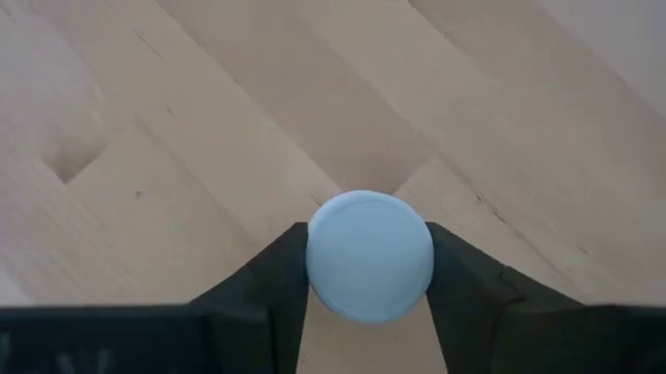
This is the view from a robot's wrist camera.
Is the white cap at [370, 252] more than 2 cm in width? yes
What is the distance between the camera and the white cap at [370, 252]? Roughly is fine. 0.09 m
